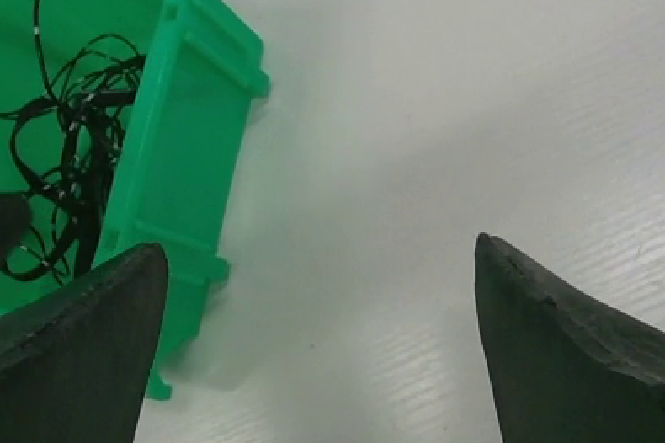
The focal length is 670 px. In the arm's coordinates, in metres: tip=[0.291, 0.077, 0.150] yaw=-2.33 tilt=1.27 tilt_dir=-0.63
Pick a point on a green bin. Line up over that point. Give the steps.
Green bin: at (197, 83)
Going straight down, the gripper lands at: (459, 329)
Error right in the image ≈ -0.086 m
Error up in the image ≈ 0.098 m
Image right, in the arm's axes = (cos(yaw), sin(yaw)) = (cos(-2.33), sin(-2.33)) = (-0.688, -0.725)
Image up, in the arm's axes = (-sin(yaw), cos(yaw)) = (0.725, -0.688)
Move = error right * image right + error up * image up = -0.086 * (-0.688, -0.725) + 0.098 * (0.725, -0.688) = (0.130, -0.005) m
Target = tip + move = (0.291, 0.077) + (0.130, -0.005) = (0.421, 0.072) m
Distance to move = sqrt(0.130^2 + (-0.005)^2) = 0.130 m
Lined up before moving (within 0.02 m)? 0.130 >= 0.02, so no
